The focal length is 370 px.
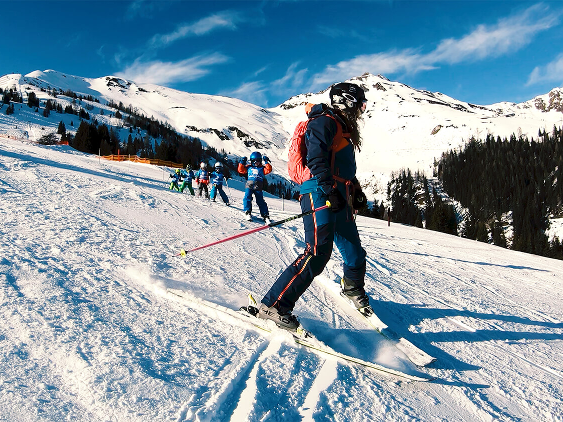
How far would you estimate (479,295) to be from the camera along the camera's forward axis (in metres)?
5.34

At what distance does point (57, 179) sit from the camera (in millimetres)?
9288

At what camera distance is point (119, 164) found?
27084 millimetres

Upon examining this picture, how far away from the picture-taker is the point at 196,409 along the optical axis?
1995 mm

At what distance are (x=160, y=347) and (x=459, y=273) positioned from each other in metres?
5.83

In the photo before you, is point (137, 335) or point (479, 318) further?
point (479, 318)

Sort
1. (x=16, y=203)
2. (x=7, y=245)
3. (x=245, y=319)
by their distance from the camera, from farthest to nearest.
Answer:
(x=16, y=203) → (x=7, y=245) → (x=245, y=319)

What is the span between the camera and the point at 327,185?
3.18m

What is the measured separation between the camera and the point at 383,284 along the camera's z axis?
17.3ft

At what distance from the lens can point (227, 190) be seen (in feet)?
69.0

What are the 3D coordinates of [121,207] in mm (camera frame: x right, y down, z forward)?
(-3229, -75, 7490)

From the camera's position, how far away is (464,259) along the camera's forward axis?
28.2 feet

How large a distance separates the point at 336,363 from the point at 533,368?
1767mm

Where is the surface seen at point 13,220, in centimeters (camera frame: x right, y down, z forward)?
(-364, 13, 503)

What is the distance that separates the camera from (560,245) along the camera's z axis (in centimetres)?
7625

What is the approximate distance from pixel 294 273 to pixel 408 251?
6176 millimetres

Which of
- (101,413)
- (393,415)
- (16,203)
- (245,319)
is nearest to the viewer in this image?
(101,413)

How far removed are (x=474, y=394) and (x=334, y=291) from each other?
6.17 ft

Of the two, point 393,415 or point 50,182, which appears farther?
point 50,182

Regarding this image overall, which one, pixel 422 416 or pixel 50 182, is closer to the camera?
pixel 422 416

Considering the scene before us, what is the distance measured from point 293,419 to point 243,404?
29cm

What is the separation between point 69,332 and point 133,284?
1089 mm

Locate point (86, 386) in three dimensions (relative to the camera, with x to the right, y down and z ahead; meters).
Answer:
(-1.08, 0.97, 2.06)
